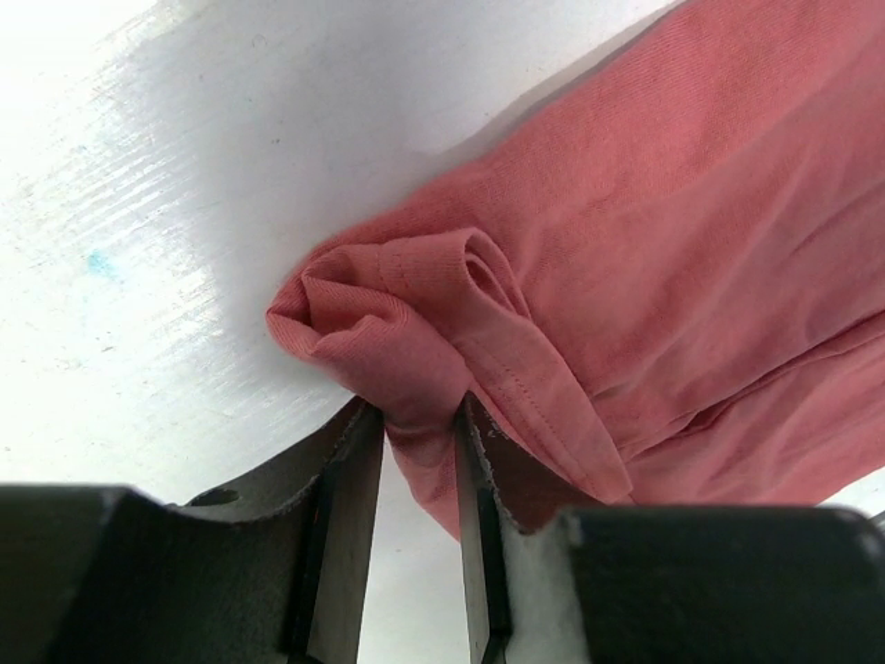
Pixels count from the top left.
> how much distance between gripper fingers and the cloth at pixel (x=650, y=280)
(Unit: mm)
About 73 mm straight-line.
